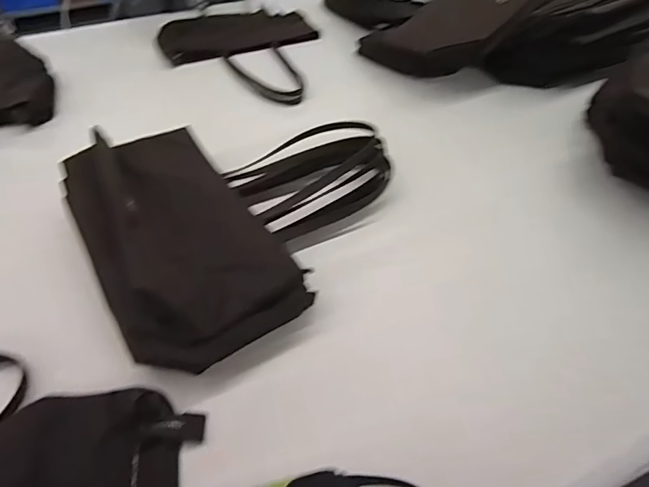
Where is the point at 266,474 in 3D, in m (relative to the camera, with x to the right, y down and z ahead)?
(-0.064, 0.254, 0.492)

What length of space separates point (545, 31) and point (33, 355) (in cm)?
107.2

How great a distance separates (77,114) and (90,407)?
64.5 cm

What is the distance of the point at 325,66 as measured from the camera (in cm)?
103.4

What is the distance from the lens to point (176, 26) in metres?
1.131

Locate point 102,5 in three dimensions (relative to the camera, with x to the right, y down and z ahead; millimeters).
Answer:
(-637, -683, 1289)

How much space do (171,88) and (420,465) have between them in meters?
0.891

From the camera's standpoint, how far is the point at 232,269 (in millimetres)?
607

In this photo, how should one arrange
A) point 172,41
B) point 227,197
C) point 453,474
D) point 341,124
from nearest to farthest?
point 453,474
point 227,197
point 341,124
point 172,41

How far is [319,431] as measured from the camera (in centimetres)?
52.7

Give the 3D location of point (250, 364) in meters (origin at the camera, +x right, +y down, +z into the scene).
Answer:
(-0.093, 0.151, 0.562)

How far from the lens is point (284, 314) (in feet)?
1.946

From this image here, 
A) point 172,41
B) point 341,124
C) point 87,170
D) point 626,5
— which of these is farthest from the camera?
point 172,41

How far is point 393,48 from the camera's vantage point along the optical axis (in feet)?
3.258

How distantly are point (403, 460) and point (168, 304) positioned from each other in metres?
0.325

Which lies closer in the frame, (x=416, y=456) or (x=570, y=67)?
(x=416, y=456)

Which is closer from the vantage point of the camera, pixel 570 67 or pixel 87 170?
pixel 87 170

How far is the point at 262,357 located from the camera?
56.7 cm

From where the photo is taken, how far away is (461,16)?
925 millimetres

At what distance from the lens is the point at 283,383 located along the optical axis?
54.9 centimetres

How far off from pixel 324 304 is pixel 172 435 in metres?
0.242

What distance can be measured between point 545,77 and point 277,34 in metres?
0.654

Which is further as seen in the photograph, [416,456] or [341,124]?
[341,124]
